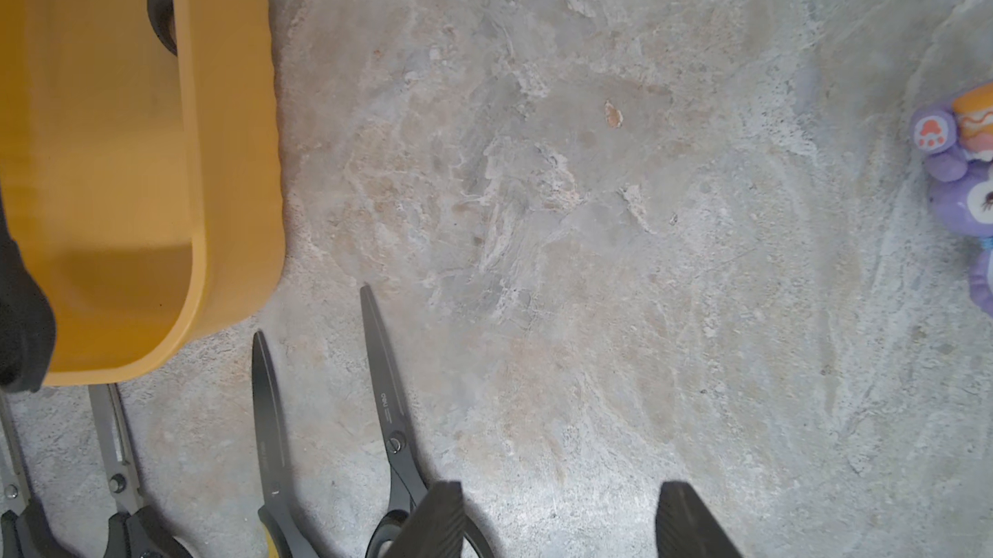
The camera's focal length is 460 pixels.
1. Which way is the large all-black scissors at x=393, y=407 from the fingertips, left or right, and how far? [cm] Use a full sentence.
I need to move sideways to line up with the large all-black scissors at x=393, y=407, and the move is 8.6 centimetres to the left.
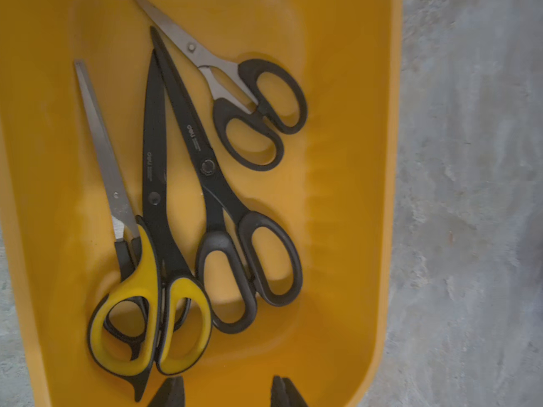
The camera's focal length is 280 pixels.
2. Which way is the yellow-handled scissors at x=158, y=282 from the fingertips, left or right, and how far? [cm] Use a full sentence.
I need to move sideways to line up with the yellow-handled scissors at x=158, y=282, and the move is 4.1 centimetres to the left.
